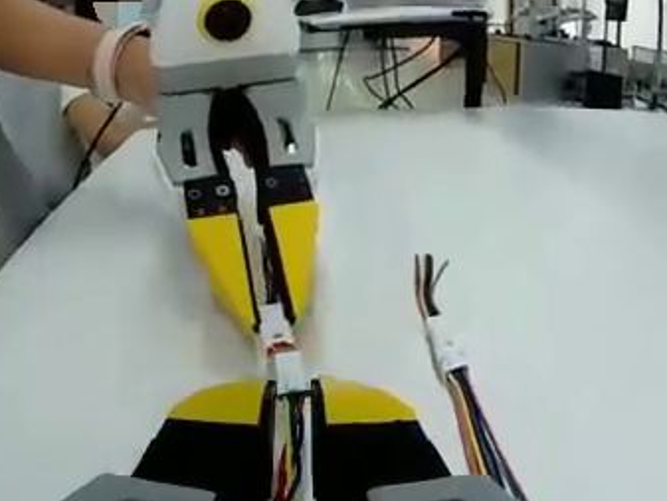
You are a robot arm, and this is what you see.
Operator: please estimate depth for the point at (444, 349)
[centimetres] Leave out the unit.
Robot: 17.8
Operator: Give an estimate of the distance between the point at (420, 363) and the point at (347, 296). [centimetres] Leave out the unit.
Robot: 5.9
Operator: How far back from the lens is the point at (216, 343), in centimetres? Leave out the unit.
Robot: 19.0
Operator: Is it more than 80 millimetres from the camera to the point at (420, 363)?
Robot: yes
